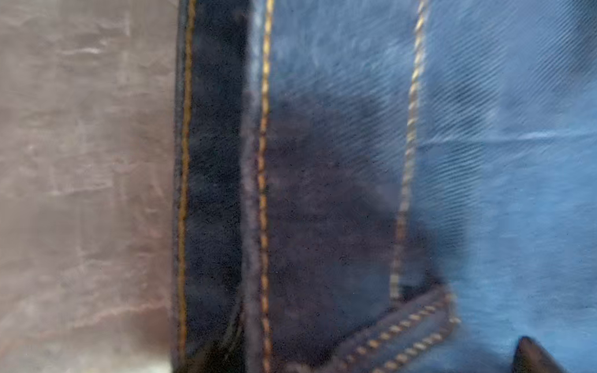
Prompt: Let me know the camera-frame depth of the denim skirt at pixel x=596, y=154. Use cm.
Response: 11.8 cm.

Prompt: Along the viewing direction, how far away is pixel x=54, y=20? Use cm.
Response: 11.1 cm.

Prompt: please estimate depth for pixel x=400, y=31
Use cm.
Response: 8.8 cm.

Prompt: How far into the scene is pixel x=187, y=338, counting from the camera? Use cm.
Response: 12.0 cm.

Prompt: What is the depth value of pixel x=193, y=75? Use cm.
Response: 11.7 cm.

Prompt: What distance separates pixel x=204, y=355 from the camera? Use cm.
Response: 9.6 cm.

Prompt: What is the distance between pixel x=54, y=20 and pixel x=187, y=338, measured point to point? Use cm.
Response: 8.7 cm.

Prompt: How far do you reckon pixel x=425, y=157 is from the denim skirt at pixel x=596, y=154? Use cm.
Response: 7.2 cm.

